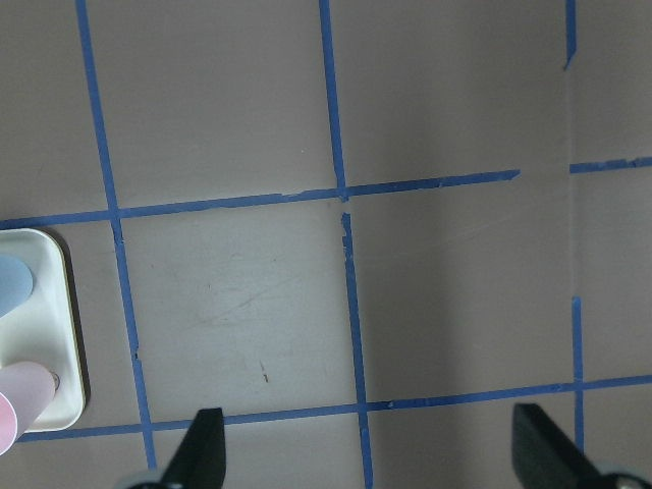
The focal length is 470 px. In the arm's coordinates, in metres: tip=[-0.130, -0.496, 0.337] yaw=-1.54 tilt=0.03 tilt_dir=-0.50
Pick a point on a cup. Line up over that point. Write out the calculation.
Cup: pixel (28, 386)
Where the gripper would land: (339, 271)
Error right in the image ≈ -0.313 m
Error up in the image ≈ -0.101 m
Image right, in the arm's axes = (cos(yaw), sin(yaw)) = (cos(-1.54), sin(-1.54)) = (0.031, -1.000)
Image up, in the arm's axes = (-sin(yaw), cos(yaw)) = (1.000, 0.031)
Move = error right · image right + error up · image up = -0.313 · (0.031, -1.000) + (-0.101) · (1.000, 0.031) = (-0.111, 0.310) m
New position = tip + move = (-0.130, -0.496) + (-0.111, 0.310) = (-0.241, -0.186) m
Length of the move = √((-0.111)² + 0.310²) = 0.329 m
Lined up before the move (within 0.02 m)? 0.329 ≥ 0.02, so no
